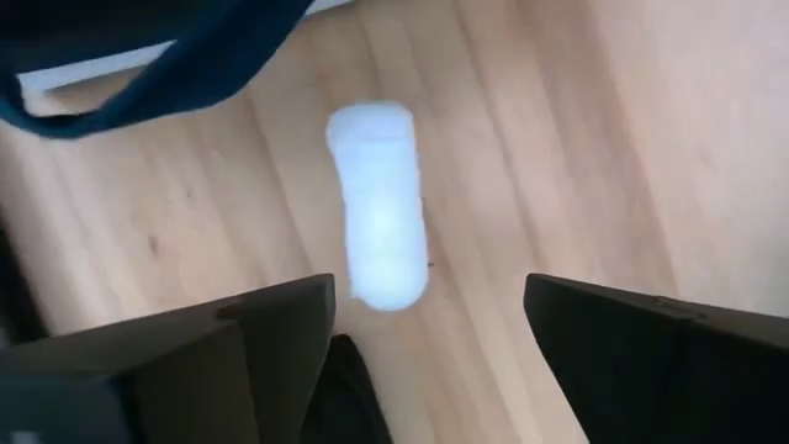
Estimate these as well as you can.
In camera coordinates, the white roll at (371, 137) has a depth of 5.8 inches.
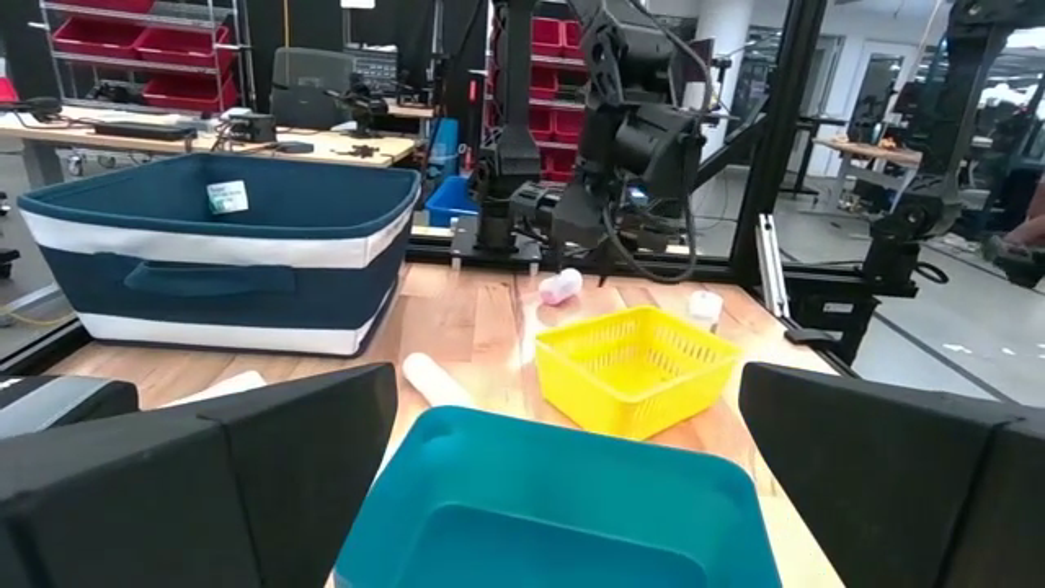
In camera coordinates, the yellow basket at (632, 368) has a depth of 20.0 inches.
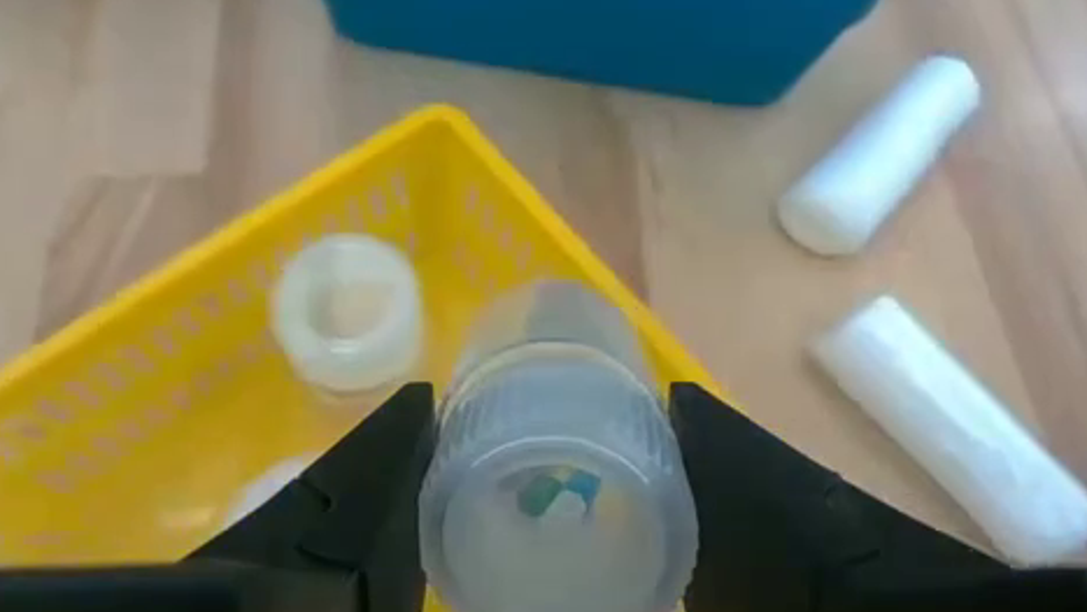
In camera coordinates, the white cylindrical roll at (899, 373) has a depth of 8.1 inches.
